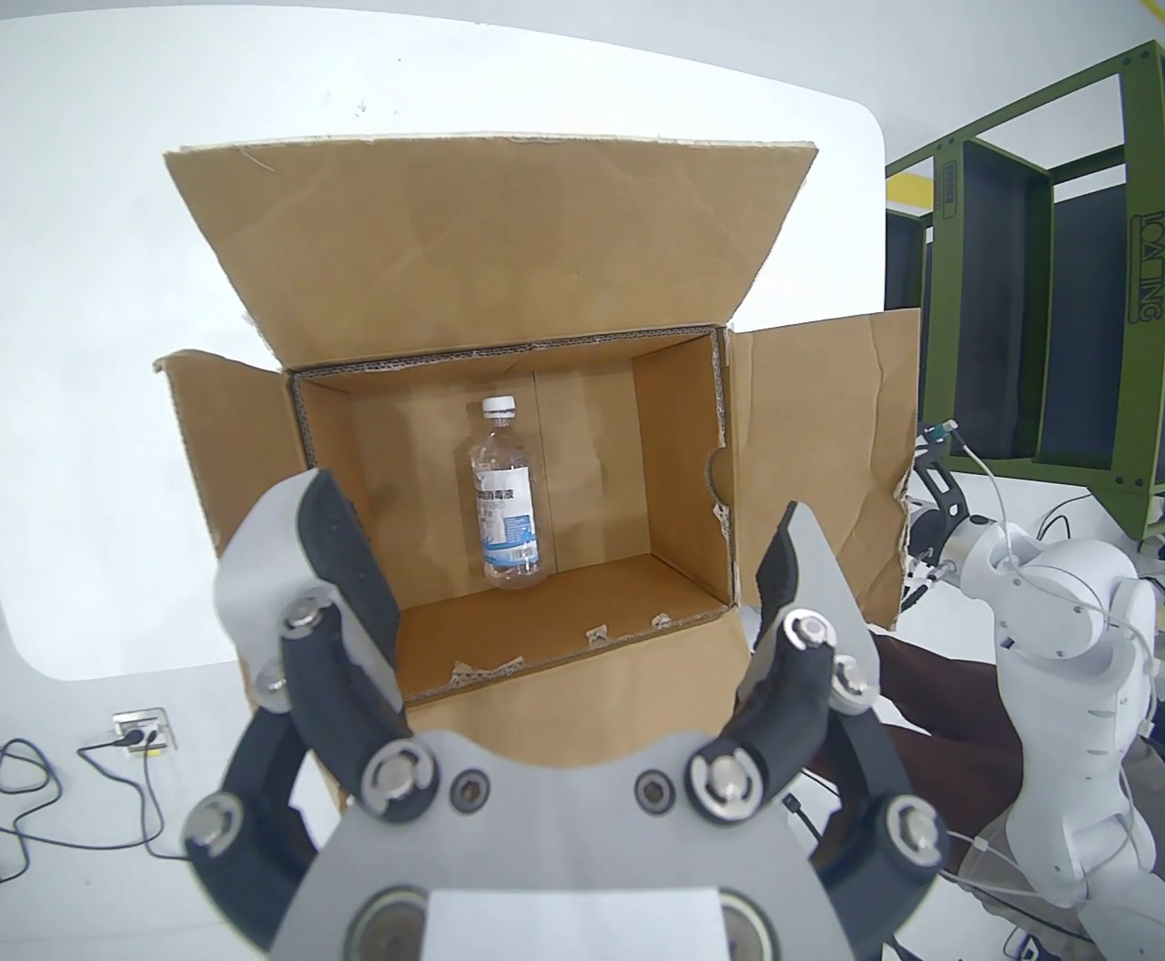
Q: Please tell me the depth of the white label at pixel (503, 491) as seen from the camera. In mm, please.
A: Approximately 370 millimetres.
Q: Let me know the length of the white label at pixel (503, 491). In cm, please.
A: It's 8.7 centimetres long.
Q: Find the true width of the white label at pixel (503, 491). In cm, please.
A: Roughly 4.8 centimetres.
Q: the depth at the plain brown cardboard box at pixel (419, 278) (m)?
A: Close to 0.226 metres.
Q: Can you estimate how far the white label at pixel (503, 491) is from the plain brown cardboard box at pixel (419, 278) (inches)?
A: Around 7.3 inches.
